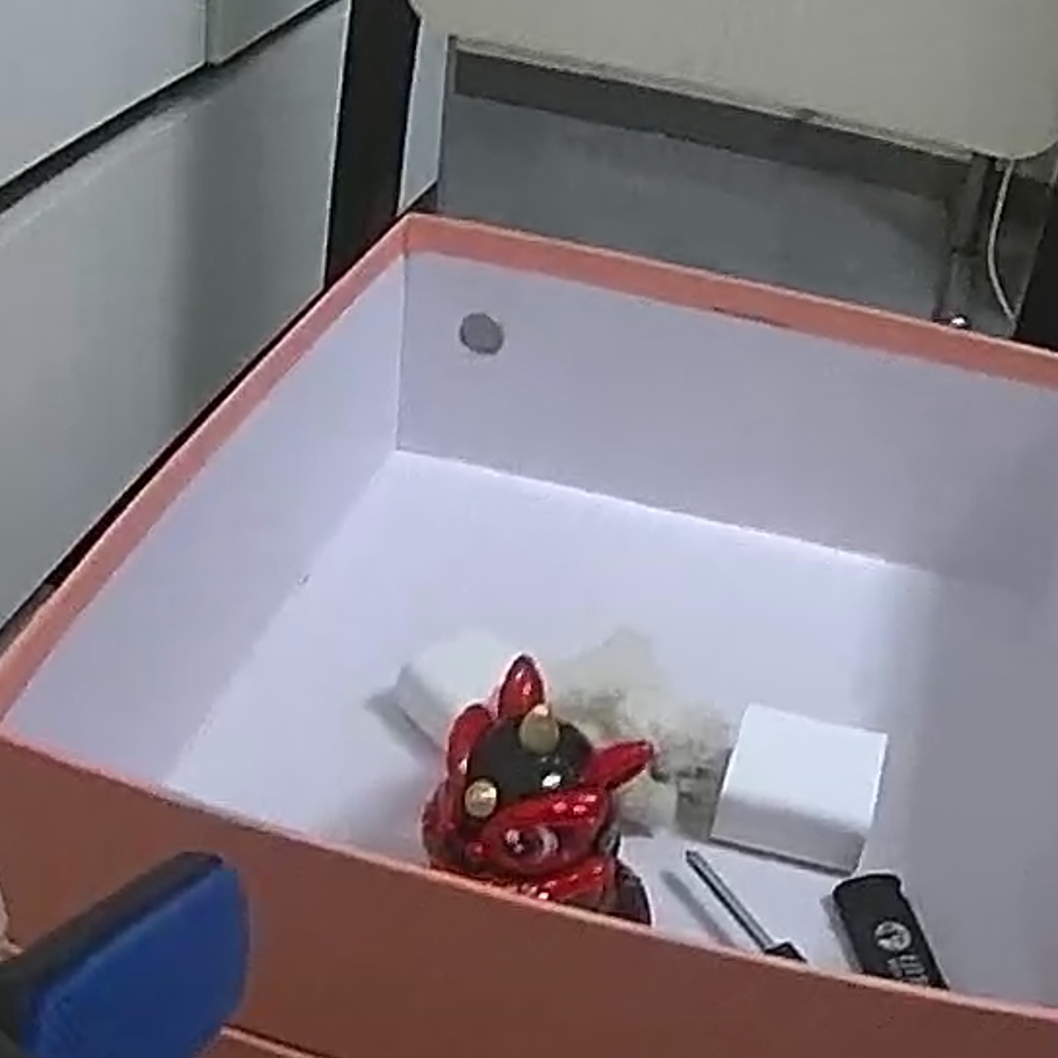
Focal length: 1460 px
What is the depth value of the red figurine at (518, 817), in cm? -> Approx. 39.0 cm
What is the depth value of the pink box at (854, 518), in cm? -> Approx. 62.8 cm
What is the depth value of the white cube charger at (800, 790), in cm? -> Approx. 47.8 cm
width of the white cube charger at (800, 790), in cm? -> Approx. 5.2 cm
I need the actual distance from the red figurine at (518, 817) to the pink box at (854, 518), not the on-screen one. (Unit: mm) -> Approx. 277 mm
